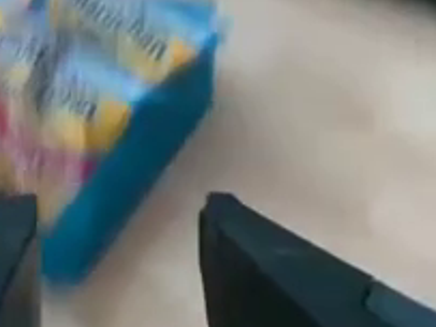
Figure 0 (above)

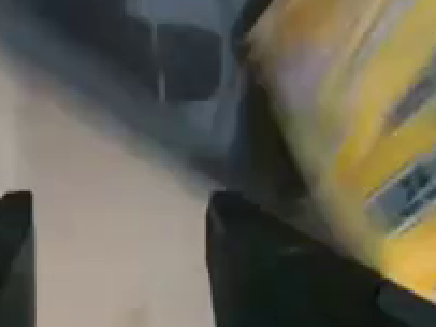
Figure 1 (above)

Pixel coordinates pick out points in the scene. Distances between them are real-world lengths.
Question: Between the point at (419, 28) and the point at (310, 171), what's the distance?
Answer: 6.0 cm

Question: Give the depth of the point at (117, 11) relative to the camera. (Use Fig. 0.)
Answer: 38.9 cm

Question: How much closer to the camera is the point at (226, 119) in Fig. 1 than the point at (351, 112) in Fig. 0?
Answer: 14.8 cm

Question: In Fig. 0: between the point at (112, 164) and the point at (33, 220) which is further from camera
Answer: the point at (112, 164)

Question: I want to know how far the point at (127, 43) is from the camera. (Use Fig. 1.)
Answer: 26.9 cm

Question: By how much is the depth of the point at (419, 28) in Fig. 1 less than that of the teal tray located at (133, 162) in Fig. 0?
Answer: 18.3 cm

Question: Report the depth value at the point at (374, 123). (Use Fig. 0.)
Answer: 42.6 cm

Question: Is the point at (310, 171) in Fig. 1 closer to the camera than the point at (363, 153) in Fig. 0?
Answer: yes

